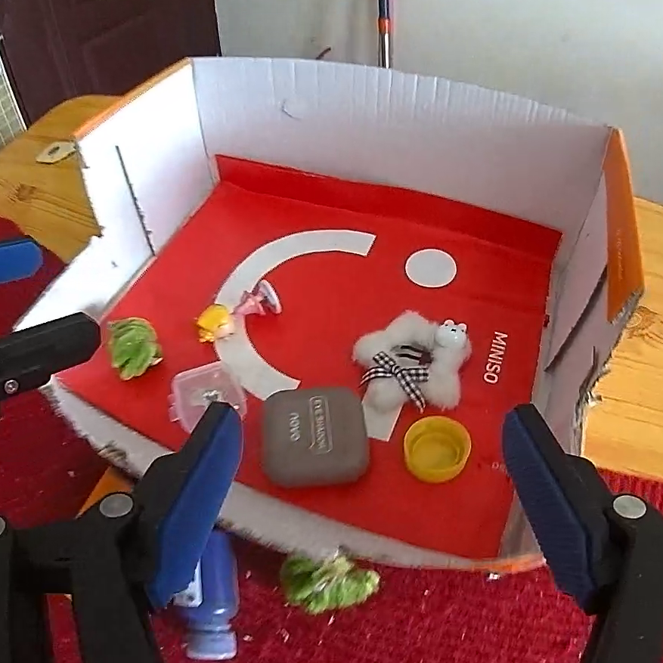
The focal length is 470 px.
(1) Working leftmost-first in the camera view, which should be grasped before the other, the loose green tuft or the blue bottle at (215, 611)?
A: the loose green tuft
B: the blue bottle
Solution: B
(2) Reading the picture upward from its lower edge, which comes last, the loose green tuft or the grey compact?
A: the loose green tuft
B: the grey compact
Solution: B
(3) To make the centring error on the yellow cap at (438, 448) worse, should the camera be rotated left or right?
A: right
B: left
Solution: B
(4) In the camera's view, which way would the grey compact need to slide to line up with the blue bottle at (215, 611): left or right?
A: right
B: left
Solution: B
(5) With equal real widths, which would appear narrower in the image: the loose green tuft or the white plush?
A: the white plush
B: the loose green tuft
Solution: A
(6) In a nearest-first ordering of the loose green tuft and the white plush by distance from the camera, would placing the white plush first be wrong or correct?
A: wrong
B: correct
Solution: A
